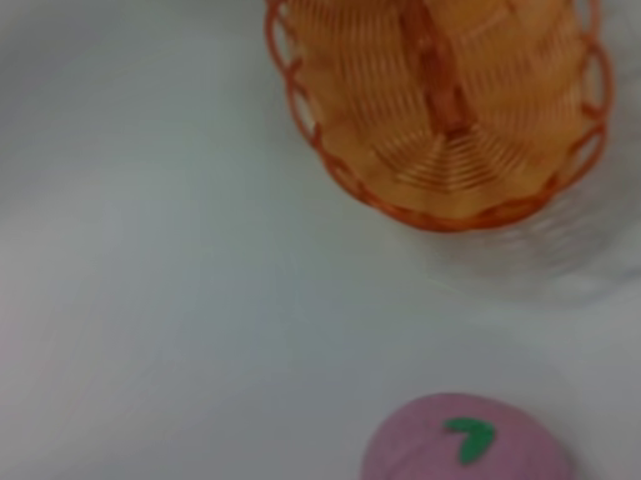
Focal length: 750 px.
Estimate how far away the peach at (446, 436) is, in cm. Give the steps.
True size ~ 6.1 cm
Opposite edges: (374, 436), (552, 436)
Size in pixels = 552 - 374 = 178 px
Distance from the camera = focal length * true size / size in pixels = 750 * 6.1 / 178 = 25.7 cm
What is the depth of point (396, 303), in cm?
28.6
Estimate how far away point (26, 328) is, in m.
0.308
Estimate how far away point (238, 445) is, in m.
0.275
